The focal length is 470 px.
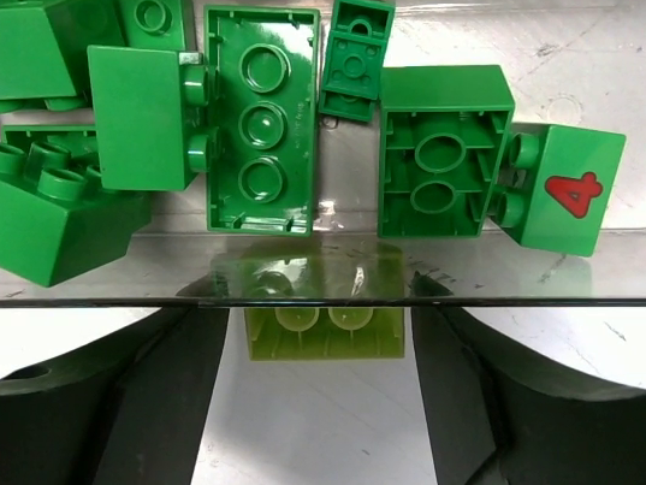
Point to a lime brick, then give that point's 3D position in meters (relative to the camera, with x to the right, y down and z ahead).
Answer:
(324,333), at (0.000, 0.028, 0.143)

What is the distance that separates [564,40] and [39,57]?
140 millimetres

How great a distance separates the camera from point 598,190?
11.4 cm

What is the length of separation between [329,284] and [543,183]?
0.059m

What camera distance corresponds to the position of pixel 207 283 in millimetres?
114

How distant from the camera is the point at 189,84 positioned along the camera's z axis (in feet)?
0.349

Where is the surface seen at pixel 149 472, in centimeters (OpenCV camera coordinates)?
(-3.3, 4.4, 9.1)

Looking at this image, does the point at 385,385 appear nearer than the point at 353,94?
No

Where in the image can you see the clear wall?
[627,267]

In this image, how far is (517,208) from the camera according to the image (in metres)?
0.120

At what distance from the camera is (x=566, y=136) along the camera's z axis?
0.112m

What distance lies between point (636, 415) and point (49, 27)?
12.1 centimetres

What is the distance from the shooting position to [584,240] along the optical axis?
0.386ft

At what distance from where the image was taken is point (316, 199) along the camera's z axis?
15.3 cm

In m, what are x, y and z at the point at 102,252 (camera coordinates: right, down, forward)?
(-0.055, 0.002, 0.120)

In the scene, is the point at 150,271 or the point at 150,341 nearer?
the point at 150,341

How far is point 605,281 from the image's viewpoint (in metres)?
0.107

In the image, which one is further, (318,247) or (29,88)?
(318,247)

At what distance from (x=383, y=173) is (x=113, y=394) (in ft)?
0.262
